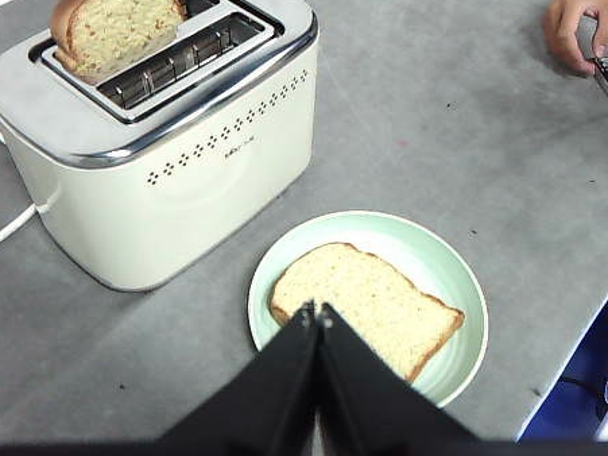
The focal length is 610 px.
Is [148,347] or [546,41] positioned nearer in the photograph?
[148,347]

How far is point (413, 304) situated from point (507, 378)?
95 mm

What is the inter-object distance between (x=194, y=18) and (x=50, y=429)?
33.7 centimetres

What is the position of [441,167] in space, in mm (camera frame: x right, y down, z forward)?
(147, -64, 648)

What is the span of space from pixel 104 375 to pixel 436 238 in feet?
1.010

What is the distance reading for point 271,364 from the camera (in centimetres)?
10.2

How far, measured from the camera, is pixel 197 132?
0.435 meters

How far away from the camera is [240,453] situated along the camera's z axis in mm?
64

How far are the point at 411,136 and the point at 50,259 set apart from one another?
38.9 centimetres

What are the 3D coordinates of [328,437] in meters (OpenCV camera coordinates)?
(0.004, 0.036, 0.108)

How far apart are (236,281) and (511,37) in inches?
20.13

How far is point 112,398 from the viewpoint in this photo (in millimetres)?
487

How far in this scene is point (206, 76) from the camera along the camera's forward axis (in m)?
0.443

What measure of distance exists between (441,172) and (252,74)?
0.273 m

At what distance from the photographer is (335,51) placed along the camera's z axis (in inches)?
30.12

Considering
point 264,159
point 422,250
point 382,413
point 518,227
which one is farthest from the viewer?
point 518,227

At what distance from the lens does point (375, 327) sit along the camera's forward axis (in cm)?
52.1

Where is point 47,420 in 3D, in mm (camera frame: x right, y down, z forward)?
(-193, 144, 475)

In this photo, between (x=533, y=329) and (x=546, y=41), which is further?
(x=546, y=41)

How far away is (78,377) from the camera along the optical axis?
497 millimetres

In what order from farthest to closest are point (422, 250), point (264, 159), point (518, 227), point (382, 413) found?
1. point (518, 227)
2. point (422, 250)
3. point (264, 159)
4. point (382, 413)

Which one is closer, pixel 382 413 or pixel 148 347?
pixel 382 413

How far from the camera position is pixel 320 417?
0.117 m
